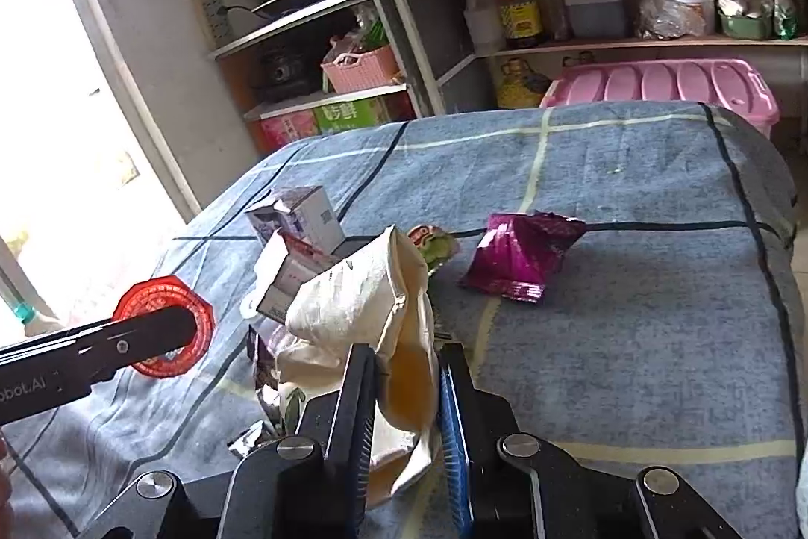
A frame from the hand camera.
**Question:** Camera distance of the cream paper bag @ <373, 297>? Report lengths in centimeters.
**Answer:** Roughly 13 centimeters from the viewpoint.

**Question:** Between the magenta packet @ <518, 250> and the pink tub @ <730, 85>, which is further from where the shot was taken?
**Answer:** The pink tub, I'd say.

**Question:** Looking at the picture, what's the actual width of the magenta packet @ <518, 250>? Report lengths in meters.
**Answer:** Approximately 0.05 meters.

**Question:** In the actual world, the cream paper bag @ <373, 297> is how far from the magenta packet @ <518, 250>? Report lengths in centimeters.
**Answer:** Approximately 13 centimeters.

